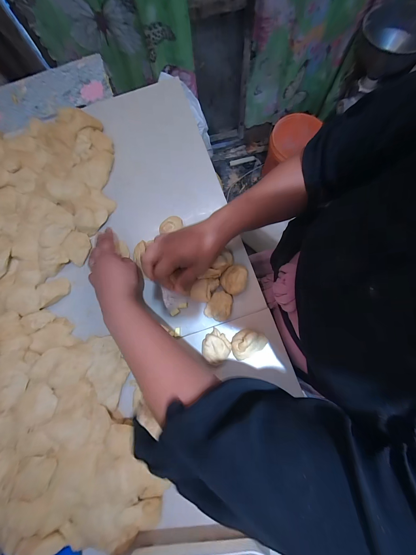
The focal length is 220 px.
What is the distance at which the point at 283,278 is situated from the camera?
345mm

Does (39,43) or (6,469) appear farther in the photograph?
(39,43)

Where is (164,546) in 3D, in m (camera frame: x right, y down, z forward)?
(-0.064, 0.397, 0.328)

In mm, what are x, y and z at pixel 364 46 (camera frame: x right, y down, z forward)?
(617, -911, 878)

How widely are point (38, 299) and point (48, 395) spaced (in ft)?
0.55

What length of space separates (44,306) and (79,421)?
21.1 centimetres

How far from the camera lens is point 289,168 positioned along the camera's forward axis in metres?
0.34

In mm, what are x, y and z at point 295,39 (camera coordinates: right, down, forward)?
(373, -1009, 941)

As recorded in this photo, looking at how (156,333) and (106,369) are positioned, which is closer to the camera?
(156,333)

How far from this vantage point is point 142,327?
11.56 inches

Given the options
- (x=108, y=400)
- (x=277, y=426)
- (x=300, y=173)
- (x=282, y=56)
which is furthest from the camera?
(x=282, y=56)

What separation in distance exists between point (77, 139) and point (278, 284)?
500 mm

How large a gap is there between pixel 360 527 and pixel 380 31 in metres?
1.40

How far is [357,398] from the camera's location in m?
0.17

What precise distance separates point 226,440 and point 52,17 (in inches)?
51.77

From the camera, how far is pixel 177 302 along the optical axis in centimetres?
41.2

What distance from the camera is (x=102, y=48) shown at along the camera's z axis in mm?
882

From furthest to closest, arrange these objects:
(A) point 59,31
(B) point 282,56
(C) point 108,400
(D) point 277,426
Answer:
(B) point 282,56, (A) point 59,31, (C) point 108,400, (D) point 277,426

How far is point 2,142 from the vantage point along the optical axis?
0.50 m

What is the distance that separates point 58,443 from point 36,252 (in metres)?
0.33

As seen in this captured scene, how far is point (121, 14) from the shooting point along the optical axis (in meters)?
0.80

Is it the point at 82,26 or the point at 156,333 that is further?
the point at 82,26

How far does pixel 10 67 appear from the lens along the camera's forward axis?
763 millimetres
